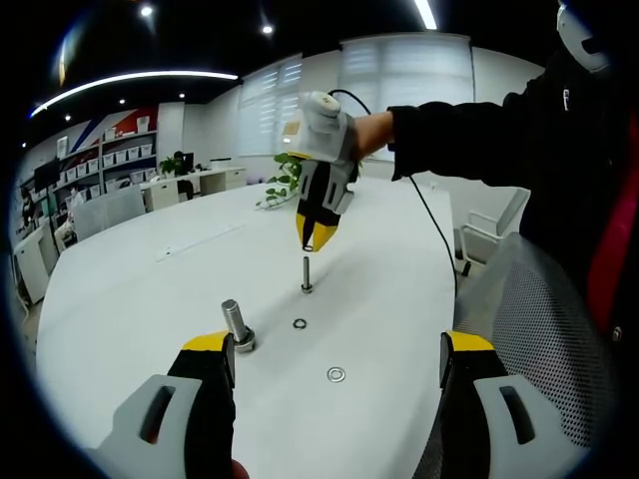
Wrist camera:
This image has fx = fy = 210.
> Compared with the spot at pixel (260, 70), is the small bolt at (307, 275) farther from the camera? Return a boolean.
False
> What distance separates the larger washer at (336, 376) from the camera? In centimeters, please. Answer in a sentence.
The distance from the camera to the larger washer at (336, 376) is 19.3 cm.
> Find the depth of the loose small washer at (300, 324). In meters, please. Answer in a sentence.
The camera is separated from the loose small washer at (300, 324) by 0.262 m.
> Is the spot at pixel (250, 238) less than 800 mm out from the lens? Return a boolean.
True
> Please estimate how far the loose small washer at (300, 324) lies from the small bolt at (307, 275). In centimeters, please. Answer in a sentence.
The small bolt at (307, 275) lies at a distance from the loose small washer at (300, 324) of about 7.9 cm.
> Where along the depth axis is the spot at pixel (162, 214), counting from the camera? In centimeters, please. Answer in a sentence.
The spot at pixel (162, 214) appears at a camera distance of 68.2 cm.
